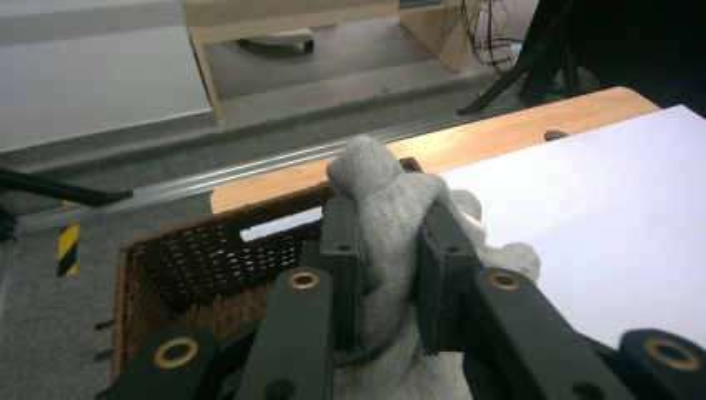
Query: Which of the spot at (x=422, y=124) and the spot at (x=398, y=264) is at the front, depth-wise?
A. the spot at (x=398, y=264) B. the spot at (x=422, y=124)
Result: A
Query: Camera-to-spot at (x=300, y=174) range?
A. 263 millimetres B. 522 millimetres
Result: B
Query: Which is further into the scene, the spot at (x=275, y=97) or the spot at (x=390, y=374)?
A. the spot at (x=275, y=97) B. the spot at (x=390, y=374)
Result: A
Query: Range to the spot at (x=197, y=45)?
A. 612 millimetres B. 1281 millimetres C. 2682 millimetres D. 292 millimetres
Result: B
Query: Report the point-to-point distance between the spot at (x=398, y=264) and the spot at (x=275, y=97).
A. 1684 millimetres B. 1013 millimetres C. 2800 millimetres
Result: A
